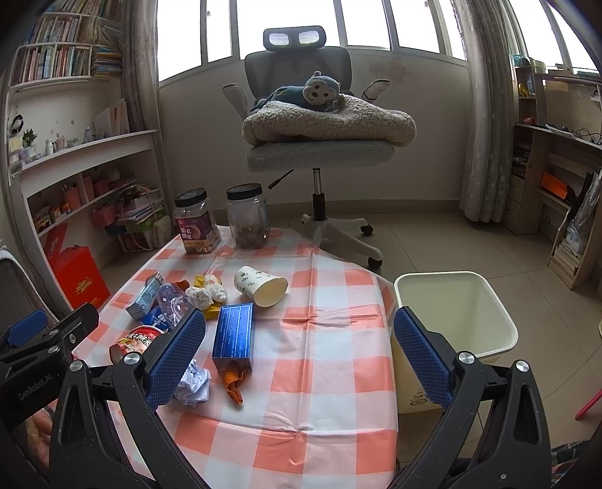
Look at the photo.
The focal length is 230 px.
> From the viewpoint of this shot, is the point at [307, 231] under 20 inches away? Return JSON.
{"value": false}
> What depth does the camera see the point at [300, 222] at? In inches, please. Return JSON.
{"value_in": 56.2}
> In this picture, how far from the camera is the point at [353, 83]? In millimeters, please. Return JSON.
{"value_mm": 1111}
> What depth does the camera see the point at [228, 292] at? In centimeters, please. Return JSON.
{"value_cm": 46.7}
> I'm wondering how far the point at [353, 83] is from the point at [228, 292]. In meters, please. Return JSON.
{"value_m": 1.331}
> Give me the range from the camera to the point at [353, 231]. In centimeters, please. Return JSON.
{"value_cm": 123.3}
